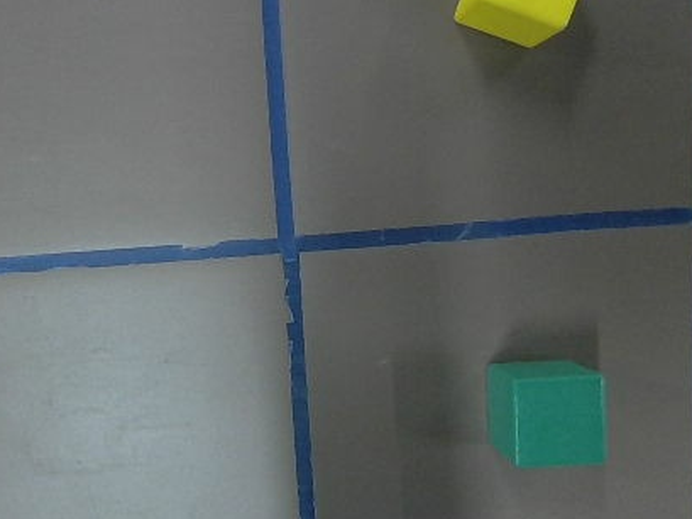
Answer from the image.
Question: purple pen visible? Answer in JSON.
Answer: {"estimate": false}

